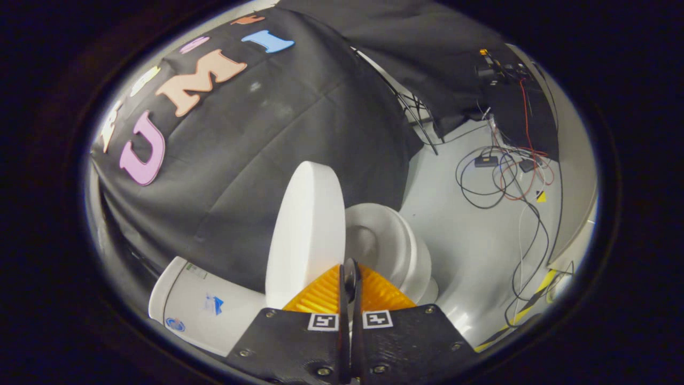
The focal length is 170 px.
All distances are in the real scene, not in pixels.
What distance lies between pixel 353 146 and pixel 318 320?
28.42 inches

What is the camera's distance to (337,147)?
2.225ft

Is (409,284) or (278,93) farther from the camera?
(278,93)

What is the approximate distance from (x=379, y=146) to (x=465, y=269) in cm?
69.5

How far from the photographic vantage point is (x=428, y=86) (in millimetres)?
740

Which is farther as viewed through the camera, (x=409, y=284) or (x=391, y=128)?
(x=391, y=128)

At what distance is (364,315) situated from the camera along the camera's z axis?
2.58 inches

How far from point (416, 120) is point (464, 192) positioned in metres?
0.612

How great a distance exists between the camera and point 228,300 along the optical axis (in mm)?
295

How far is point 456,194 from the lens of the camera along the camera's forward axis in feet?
2.222

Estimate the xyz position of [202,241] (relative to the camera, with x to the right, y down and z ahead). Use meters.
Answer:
(-0.596, 0.202, 0.523)

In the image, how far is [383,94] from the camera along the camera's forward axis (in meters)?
0.771

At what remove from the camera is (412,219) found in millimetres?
779

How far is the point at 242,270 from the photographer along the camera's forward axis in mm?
623

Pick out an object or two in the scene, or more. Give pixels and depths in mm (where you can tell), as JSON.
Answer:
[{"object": "toilet lid", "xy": [307, 230]}, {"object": "pale floor", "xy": [470, 236], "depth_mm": 513}]

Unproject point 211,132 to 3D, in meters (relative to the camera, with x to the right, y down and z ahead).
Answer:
(-0.507, -0.289, 0.462)

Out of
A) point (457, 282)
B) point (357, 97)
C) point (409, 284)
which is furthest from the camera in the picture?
point (357, 97)

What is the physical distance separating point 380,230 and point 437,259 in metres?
0.426
